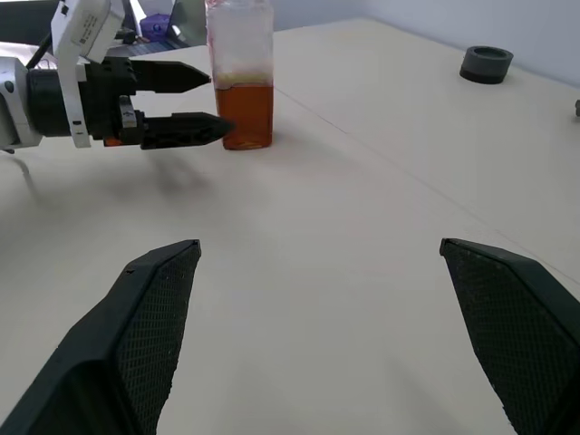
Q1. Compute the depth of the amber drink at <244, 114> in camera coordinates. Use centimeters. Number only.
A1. 34.2

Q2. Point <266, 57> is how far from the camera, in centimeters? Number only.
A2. 31.5

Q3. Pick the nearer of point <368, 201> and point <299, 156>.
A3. point <368, 201>

